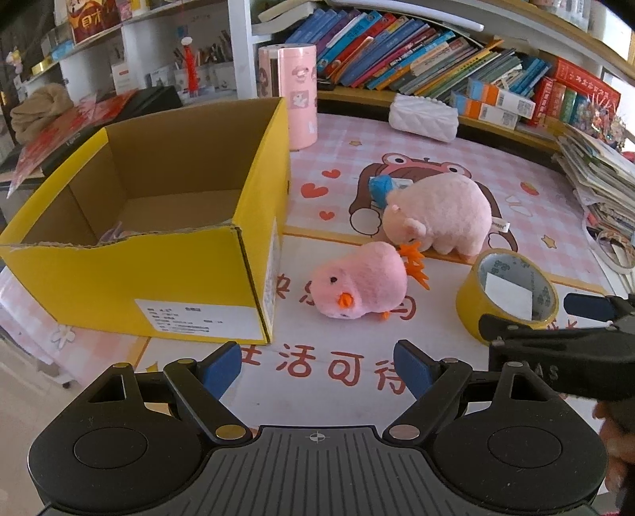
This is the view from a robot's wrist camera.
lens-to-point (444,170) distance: 399 millimetres
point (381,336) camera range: 225 millimetres
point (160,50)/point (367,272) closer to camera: point (367,272)
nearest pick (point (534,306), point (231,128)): point (534,306)
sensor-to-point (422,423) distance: 62 millimetres
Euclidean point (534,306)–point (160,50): 1086 millimetres
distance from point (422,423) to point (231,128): 321 millimetres
